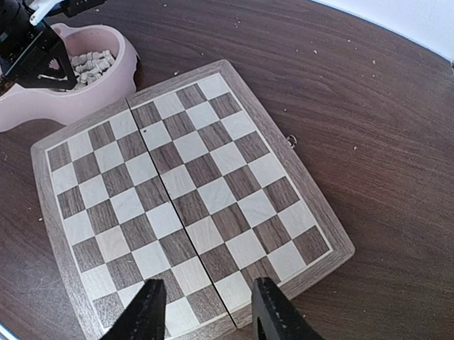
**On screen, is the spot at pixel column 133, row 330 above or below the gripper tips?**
below

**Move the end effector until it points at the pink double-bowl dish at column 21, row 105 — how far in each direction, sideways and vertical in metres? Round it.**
0.26 meters left and 0.01 meters up

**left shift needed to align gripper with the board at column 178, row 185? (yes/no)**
yes

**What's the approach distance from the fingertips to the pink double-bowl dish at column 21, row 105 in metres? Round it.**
0.25 meters

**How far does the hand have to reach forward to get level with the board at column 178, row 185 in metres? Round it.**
0.17 meters

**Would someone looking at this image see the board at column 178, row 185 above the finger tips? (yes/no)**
yes

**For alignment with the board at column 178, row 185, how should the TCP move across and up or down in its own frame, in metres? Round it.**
0.03 meters left and 0.06 meters down

